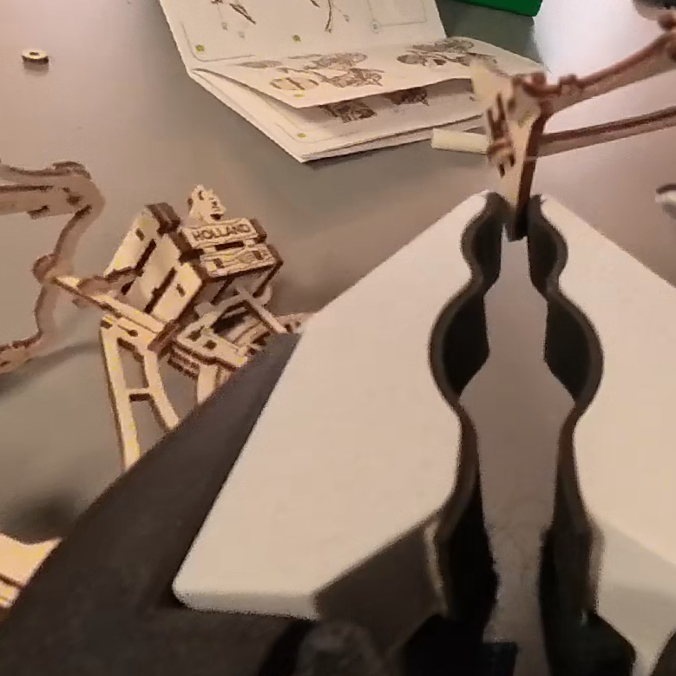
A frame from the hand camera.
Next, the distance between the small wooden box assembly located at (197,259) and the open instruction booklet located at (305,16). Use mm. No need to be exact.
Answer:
231 mm
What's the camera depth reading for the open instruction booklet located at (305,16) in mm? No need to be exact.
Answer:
369 mm
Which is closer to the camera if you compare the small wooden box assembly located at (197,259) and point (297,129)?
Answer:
the small wooden box assembly located at (197,259)
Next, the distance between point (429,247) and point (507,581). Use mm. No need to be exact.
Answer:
102 mm
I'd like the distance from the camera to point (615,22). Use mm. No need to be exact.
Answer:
495 mm
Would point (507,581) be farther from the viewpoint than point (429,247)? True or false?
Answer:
true
